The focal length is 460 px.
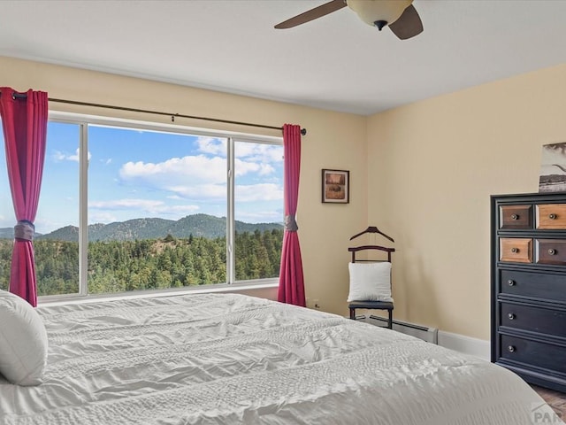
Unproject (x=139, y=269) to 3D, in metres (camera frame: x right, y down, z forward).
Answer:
(-1.32, 0.53, 4.21)

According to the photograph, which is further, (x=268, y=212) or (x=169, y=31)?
(x=268, y=212)

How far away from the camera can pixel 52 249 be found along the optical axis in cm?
379

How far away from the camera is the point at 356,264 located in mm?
4855

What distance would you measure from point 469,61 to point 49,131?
3.47 meters

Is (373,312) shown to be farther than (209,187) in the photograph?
Yes

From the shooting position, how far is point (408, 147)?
5.05 meters

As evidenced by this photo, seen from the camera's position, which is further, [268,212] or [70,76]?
[268,212]

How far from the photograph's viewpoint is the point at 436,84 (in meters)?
4.28

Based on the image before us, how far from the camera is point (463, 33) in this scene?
3.07 m

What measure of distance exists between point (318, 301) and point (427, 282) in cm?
119

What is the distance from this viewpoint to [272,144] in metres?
4.98

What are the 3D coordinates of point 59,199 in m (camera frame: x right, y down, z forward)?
(-1.88, -0.11, 3.85)

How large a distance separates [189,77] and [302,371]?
3147 mm

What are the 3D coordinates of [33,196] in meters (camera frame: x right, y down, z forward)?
(-1.92, -0.13, 3.50)

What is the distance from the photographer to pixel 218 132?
4535mm

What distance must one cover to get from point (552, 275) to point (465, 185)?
1364 millimetres

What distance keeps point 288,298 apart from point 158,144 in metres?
1.99

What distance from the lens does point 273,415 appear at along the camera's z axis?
129 centimetres

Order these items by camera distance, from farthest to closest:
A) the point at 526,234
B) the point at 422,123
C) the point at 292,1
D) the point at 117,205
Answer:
the point at 422,123 → the point at 117,205 → the point at 526,234 → the point at 292,1

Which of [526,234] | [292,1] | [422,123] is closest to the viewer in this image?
[292,1]

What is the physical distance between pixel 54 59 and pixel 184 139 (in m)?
1.31

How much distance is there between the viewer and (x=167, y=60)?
11.9ft
